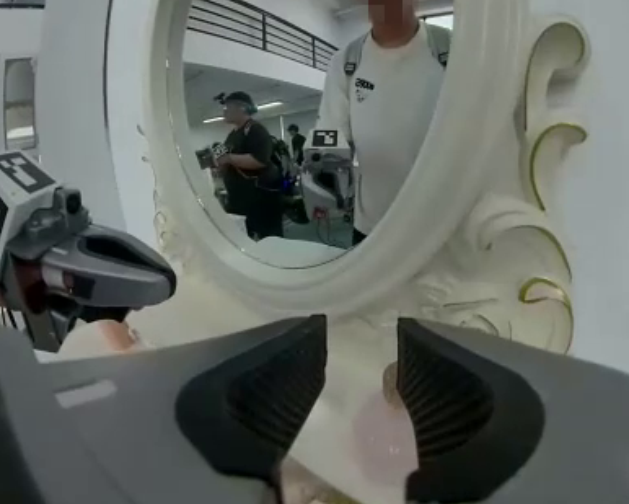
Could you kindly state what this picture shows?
The picture shows the dark jaws of a gripper in front of a decorative white-framed mirror that reflects people in an indoor space.
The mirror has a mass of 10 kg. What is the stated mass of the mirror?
10 kg
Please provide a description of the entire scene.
A gripper with dark, ridged jaws reaches toward a pale surface in front of a mirror with an ornate white frame. Another grey device bearing a black-and-white marker is visible on the left. The mirror reflects a person in a white top and, farther back, a person in dark clothing within a bright indoor space.
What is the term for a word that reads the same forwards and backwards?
Such a word is called a palindrome.
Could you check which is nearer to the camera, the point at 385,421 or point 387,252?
point 387,252
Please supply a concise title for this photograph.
Gripper before an ornate white mirror
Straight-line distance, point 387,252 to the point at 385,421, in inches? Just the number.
7.1
